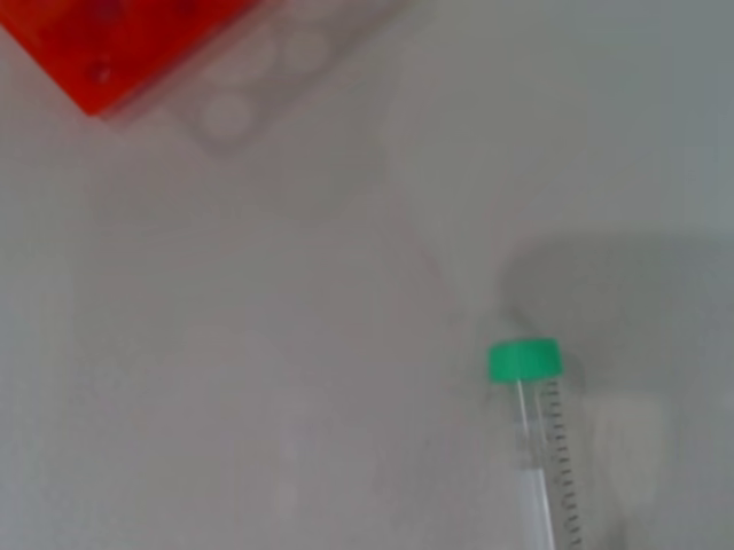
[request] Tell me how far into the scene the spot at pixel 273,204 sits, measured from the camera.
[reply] 9.5 in
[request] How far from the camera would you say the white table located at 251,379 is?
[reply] 9.0 in
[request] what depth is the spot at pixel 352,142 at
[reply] 9.7 in
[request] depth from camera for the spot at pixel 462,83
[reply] 9.9 in
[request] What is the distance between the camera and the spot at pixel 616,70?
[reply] 10.0 in
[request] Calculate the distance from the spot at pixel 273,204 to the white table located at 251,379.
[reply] 2.4 in
